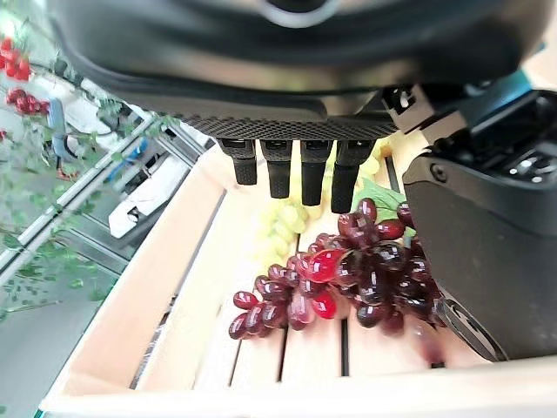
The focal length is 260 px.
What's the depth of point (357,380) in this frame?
110 millimeters

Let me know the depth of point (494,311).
68 millimeters

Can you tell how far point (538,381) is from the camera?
72 millimeters

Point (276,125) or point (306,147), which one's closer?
Point (276,125)

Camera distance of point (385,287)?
196 millimeters

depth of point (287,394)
118 millimeters

